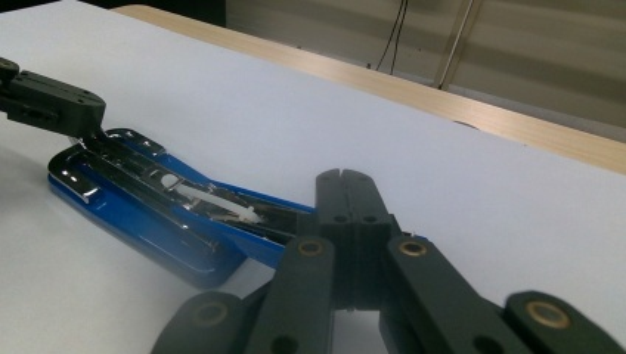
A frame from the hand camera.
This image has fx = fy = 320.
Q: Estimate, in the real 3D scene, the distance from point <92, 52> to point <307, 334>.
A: About 39 cm.
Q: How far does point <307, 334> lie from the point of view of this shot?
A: About 5 cm.
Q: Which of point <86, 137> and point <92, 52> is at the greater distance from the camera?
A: Point <92, 52>.
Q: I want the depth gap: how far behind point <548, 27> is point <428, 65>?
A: About 22 cm.
